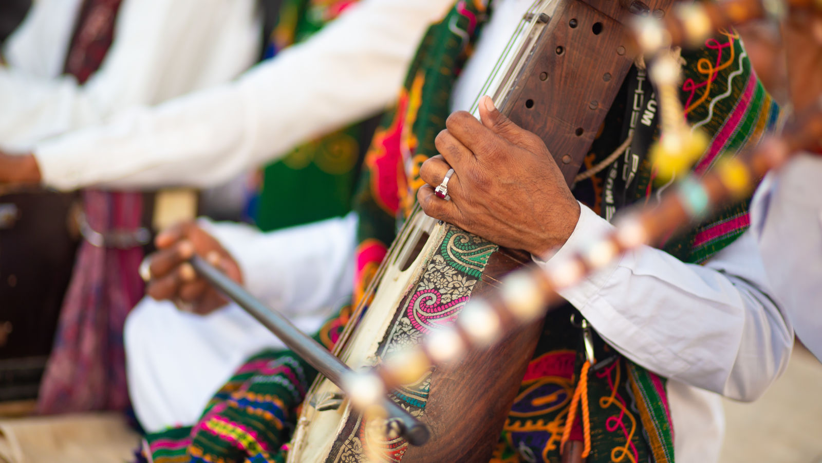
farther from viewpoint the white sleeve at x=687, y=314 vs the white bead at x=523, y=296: the white sleeve
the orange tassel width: 2 cm
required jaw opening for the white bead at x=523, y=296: 2 cm
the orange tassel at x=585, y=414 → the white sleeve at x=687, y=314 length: 11 cm
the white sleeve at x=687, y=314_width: 13 cm
